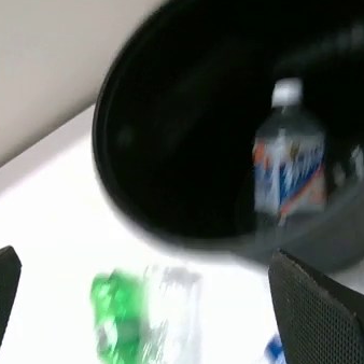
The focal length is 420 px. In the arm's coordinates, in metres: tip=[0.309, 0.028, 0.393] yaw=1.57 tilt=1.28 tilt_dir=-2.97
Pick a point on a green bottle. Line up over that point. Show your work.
Green bottle: pixel (112, 329)
Where the gripper would land: (334, 330)
Error right in the image ≈ -0.258 m
Error up in the image ≈ 0.006 m
Image right, in the arm's axes = (cos(yaw), sin(yaw)) = (cos(1.57), sin(1.57)) = (0.001, 1.000)
Image up, in the arm's axes = (-sin(yaw), cos(yaw)) = (-1.000, 0.001)
Move = error right × image right + error up × image up = -0.258 × (0.001, 1.000) + 0.006 × (-1.000, 0.001) = (-0.006, -0.258) m
Target = tip + move = (0.309, 0.028) + (-0.006, -0.258) = (0.303, -0.230) m
Distance to move = √((-0.006)² + (-0.258)²) = 0.258 m
Already lined up (within 0.02 m)? 0.258 ≥ 0.02, so no
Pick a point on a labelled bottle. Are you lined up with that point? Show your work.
Labelled bottle: pixel (287, 161)
Where the gripper would land: (334, 330)
Error right in the image ≈ -0.006 m
Error up in the image ≈ 0.157 m
Image right, in the arm's axes = (cos(yaw), sin(yaw)) = (cos(1.57), sin(1.57)) = (0.001, 1.000)
Image up, in the arm's axes = (-sin(yaw), cos(yaw)) = (-1.000, 0.001)
Move = error right × image right + error up × image up = -0.006 × (0.001, 1.000) + 0.157 × (-1.000, 0.001) = (-0.157, -0.006) m
Target = tip + move = (0.309, 0.028) + (-0.157, -0.006) = (0.152, 0.022) m
Distance to move = √((-0.157)² + (-0.006)²) = 0.157 m
Lined up (within 0.02 m)? 0.157 ≥ 0.02, so no
